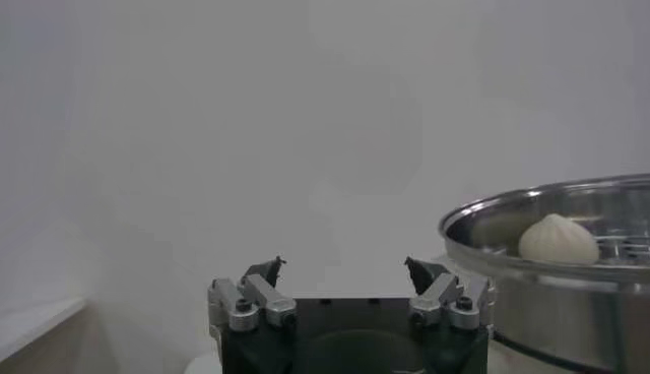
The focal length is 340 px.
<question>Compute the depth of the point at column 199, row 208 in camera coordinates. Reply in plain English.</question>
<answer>About 25.0 inches.</answer>
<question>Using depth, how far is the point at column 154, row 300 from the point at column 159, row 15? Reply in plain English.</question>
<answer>My estimate is 20.9 inches.</answer>
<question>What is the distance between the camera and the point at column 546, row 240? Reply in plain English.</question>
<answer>14.2 inches.</answer>
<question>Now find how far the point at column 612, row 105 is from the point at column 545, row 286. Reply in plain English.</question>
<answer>Estimated: 26.6 inches.</answer>
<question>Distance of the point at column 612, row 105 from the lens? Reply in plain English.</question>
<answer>26.5 inches from the camera.</answer>
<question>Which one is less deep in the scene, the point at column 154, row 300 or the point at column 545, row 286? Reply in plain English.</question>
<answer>The nearer one is the point at column 545, row 286.</answer>
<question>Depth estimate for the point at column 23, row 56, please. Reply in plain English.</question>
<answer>Maybe 22.7 inches.</answer>
